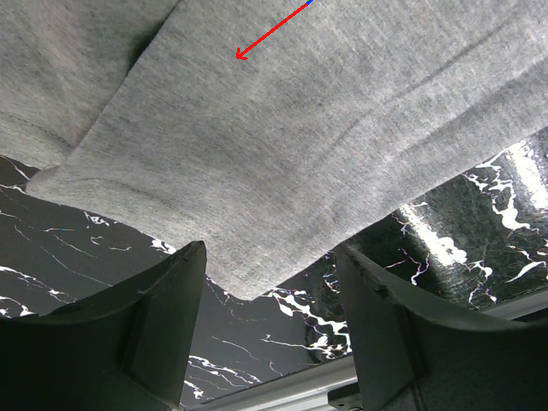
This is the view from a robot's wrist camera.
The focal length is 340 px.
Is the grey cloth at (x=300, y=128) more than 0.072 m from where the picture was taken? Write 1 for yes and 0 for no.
1

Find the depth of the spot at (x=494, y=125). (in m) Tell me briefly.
Looks like 0.138 m.

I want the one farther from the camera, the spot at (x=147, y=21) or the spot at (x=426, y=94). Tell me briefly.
The farther one is the spot at (x=426, y=94).

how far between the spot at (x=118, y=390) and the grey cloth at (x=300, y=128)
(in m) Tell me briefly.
I get 0.111 m.

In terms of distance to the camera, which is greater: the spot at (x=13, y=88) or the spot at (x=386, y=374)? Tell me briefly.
The spot at (x=13, y=88) is the farther one.

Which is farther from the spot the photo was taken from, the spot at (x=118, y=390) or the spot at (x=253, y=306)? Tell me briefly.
The spot at (x=253, y=306) is more distant.

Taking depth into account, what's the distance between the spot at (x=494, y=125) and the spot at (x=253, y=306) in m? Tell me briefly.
~0.176 m

